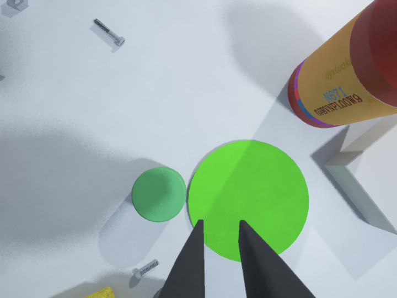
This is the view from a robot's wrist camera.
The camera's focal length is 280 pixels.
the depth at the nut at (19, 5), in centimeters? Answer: 22.5 cm
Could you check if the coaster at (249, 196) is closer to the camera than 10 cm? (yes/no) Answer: no
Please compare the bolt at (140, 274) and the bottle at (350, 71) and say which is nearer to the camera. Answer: the bottle
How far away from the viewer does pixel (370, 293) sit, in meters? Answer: 0.233 m
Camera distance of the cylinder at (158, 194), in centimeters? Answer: 19.9 cm
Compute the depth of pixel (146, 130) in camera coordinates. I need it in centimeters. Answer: 23.2 cm
